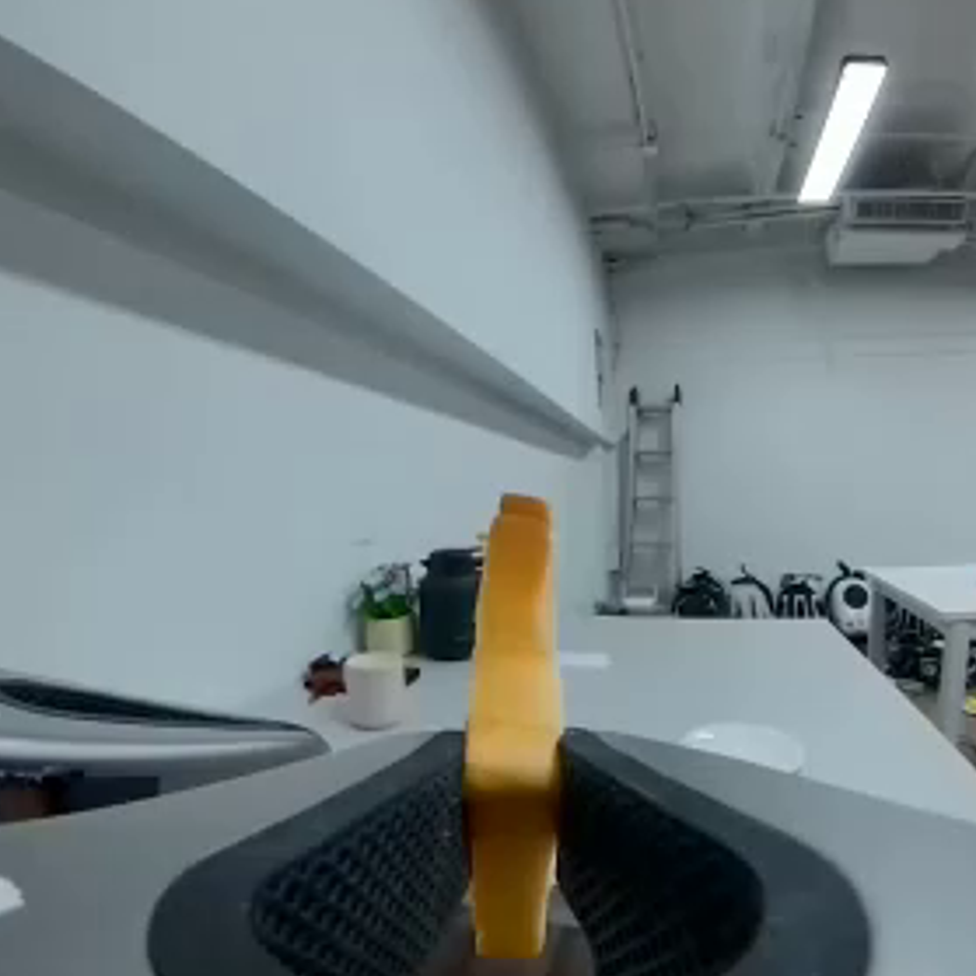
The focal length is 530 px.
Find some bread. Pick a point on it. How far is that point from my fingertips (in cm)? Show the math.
Where the fingertips would meet: pixel (487, 705), depth ~ 10.7 cm
Bread: pixel (512, 673), depth ~ 11.1 cm
Ahead = object depth - fingertip depth = 11.1 - 10.7 = 0.4 cm
Right of the fingertips ~ 0.5 cm
Down from the fingertips ~ -0.6 cm
Straight-line distance = sqrt(ahead**2 + right**2 + down**2) = sqrt(0.4**2 + 0.5**2 + (-0.6)**2) = 0.9 cm
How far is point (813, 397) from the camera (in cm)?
361.6
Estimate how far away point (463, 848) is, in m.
0.095
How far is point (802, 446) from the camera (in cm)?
360.2
